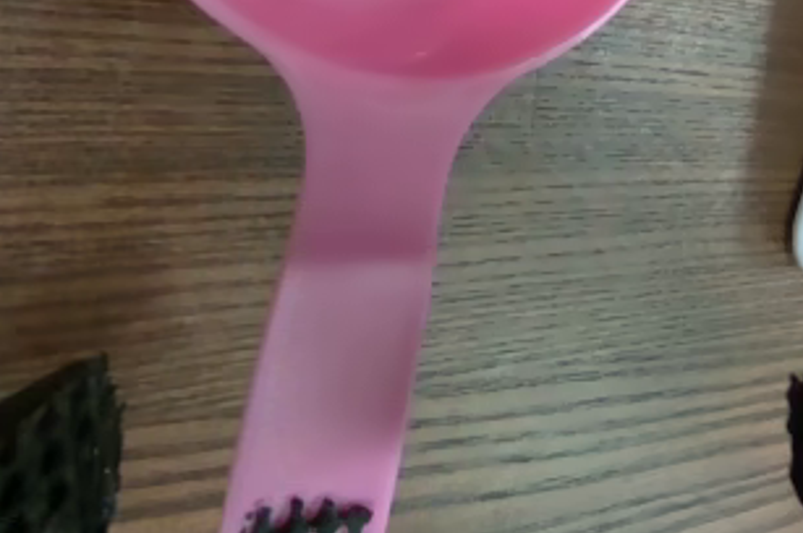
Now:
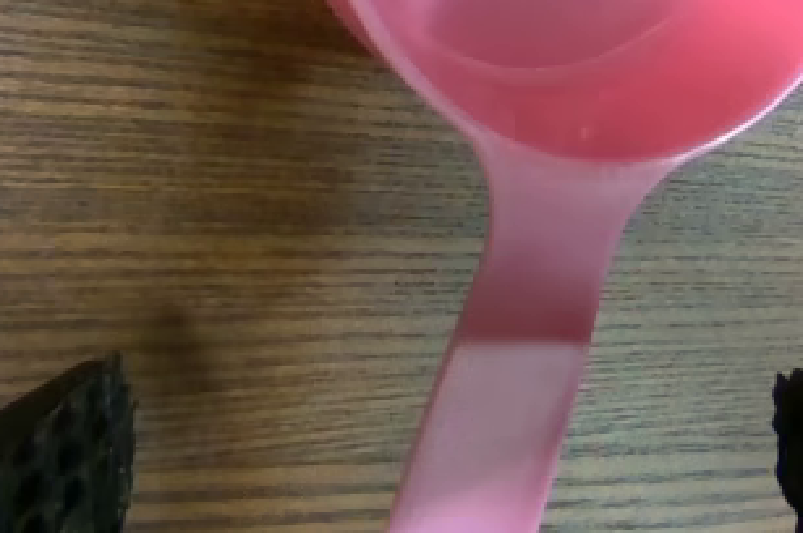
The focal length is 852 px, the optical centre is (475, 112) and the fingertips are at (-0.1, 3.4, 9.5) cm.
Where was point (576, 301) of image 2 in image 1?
[412, 230]
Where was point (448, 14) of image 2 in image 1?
out of view
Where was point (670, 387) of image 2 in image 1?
[555, 318]
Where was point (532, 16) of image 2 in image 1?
out of view
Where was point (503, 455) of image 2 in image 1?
[348, 394]
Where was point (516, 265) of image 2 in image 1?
[339, 195]
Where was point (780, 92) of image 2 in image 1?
out of view
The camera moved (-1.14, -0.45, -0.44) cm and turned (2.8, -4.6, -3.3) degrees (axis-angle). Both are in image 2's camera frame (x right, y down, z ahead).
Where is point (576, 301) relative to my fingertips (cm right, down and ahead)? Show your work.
Match in image 1: (412, 230)
Lens distortion: small
Without the rotation = (412, 230) rotated by (-2.8, 4.6, 3.3) degrees = (472, 270)
Parallax in x = 472 − 576 = -104 px
Pixels from centre = 472 − 475 = -3 px
Depth = (focal length × move right − pixels from centre × move ahead) ÷ parallax = (852 × (-1.14) − (-3) × (-0.44)) ÷ (-104) = (-971.28 − 1.32) ÷ (-104) = -972.6 ÷ (-104) = 9.4 cm
Right of the camera = (x − centre x) × depth ÷ focal length = (576 − 475) × 9.4 ÷ 852 = 1.1 cm
Down from the camera = (y − centre y) × depth ÷ focal length = (301 − 112) × 9.4 ÷ 852 = 2.1 cm
Offset = (right, down, depth) − fingertips = (1.1, 2.1, 9.4) − (-0.1, 3.4, 9.5) = (1.2, -1.3, -0.1) cm
Would the fingertips close on that exact spot? maybe
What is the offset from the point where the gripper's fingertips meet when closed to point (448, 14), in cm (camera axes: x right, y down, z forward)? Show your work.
Match in image 1: out of view, so can't triangulate
Depth by eye ≈ 11.0 cm
Right of the camera = (x − centre x) × depth ÷ focal length = (448 − 475) × 11.0 ÷ 852 = -0.3 cm
Down from the camera = (y − centre y) × depth ÷ focal length = (14 − 112) × 11.0 ÷ 852 = -1.3 cm
Offset = (right, down, depth) − fingertips = (-0.3, -1.3, 11.0) − (-0.1, 3.4, 9.5) = (-0.2, -4.7, 1.5) cm
Would the fingertips close on that exact spot? no
